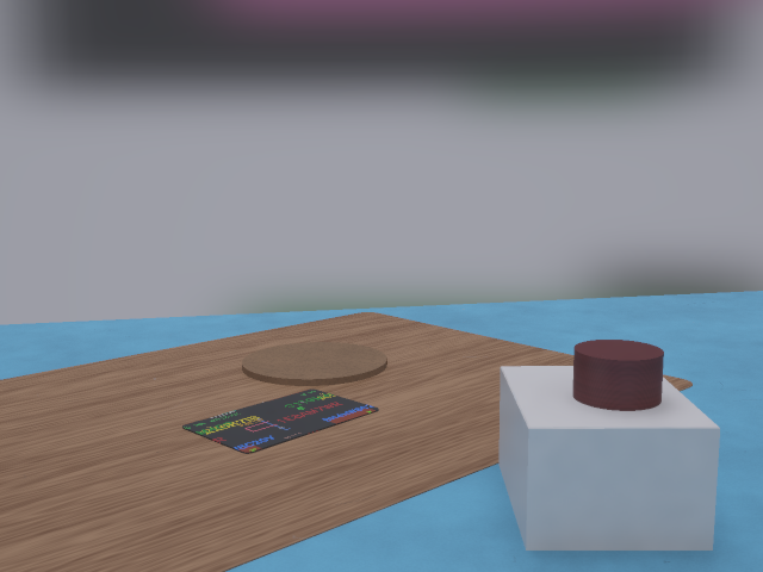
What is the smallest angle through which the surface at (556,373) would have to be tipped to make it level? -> 0°
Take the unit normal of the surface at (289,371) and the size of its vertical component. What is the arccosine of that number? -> 0°
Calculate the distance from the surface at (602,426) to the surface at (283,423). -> 7.2 inches
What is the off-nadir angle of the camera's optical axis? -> 80°
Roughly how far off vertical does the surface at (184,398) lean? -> 90°
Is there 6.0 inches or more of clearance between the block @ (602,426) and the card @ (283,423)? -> nope
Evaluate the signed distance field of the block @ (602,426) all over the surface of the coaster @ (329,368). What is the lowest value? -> 5.6 inches
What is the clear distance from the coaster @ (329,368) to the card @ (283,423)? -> 0.3 inches
